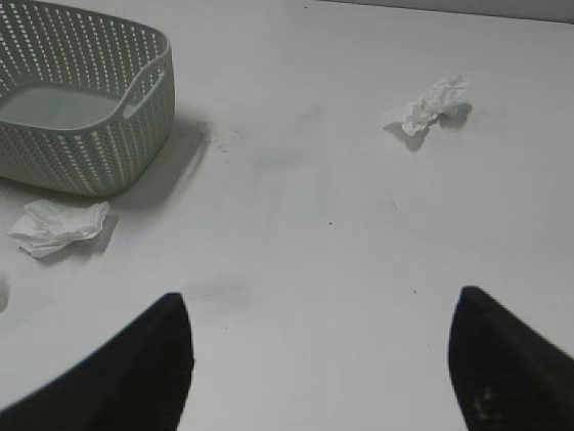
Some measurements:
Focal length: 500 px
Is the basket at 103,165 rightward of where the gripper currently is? No.
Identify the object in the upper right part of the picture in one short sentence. It looks like a crumpled white tissue.
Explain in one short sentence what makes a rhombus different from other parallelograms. A rhombus is a parallelogram whose four sides are all the same length.
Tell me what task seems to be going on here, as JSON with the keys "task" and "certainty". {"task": "picking up crumpled white tissues from a table, probably to put them in the basket", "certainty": "medium"}
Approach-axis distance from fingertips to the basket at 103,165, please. ~312 mm.
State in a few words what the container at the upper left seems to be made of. Grey plastic, with small holes
